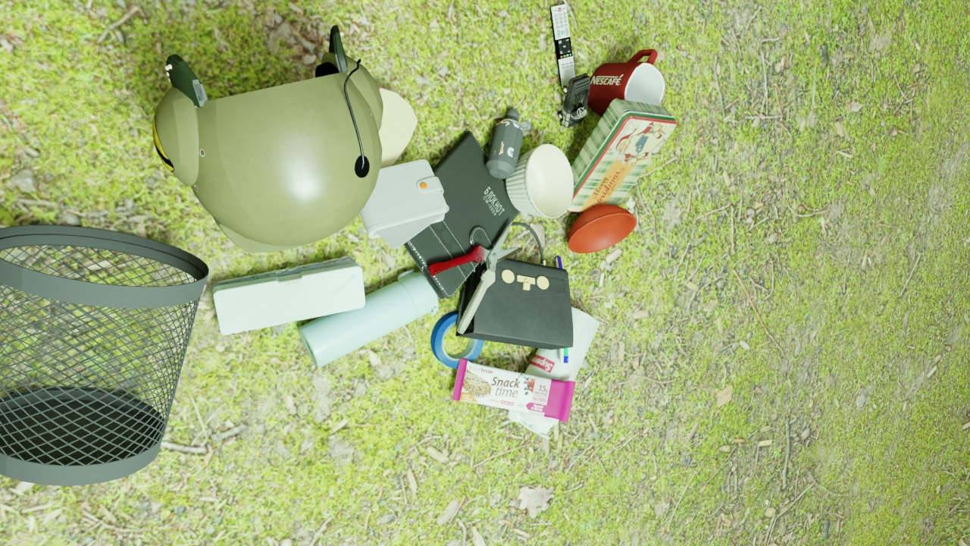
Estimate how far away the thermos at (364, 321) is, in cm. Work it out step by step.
Edges: (304, 346), (431, 286)
Physical span parallel to the image plane ≈ 20.6 cm
Span in pixels = √((431 - 304)² + (346 - 286)²) = 140 px
Focal length ≈ 700 px
Depth = focal length · physical span / span in pixels = 700 · 20.6 / 140 = 103.0 cm
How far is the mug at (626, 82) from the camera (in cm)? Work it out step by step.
Edges: (588, 95), (665, 81)
Physical span parallel to the image plane ≈ 12.7 cm
Span in pixels = √((665 - 588)² + (95 - 81)²) = 78 px
Depth = focal length · physical span / span in pixels = 700 · 12.7 / 78 = 114.0 cm
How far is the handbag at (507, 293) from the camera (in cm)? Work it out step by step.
Edges: (459, 304), (571, 304)
Physical span parallel to the image plane ≈ 18.2 cm
Span in pixels = 571 - 459 = 112 px
Depth = focal length · physical span / span in pixels = 700 · 18.2 / 112 = 113.8 cm
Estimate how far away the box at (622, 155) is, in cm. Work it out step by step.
Edges: (650, 104), (576, 212)
Physical span parallel to the image plane ≈ 20.9 cm
Span in pixels = √((650 - 576)² + (212 - 104)²) = 131 px
Depth = focal length · physical span / span in pixels = 700 · 20.9 / 131 = 111.7 cm
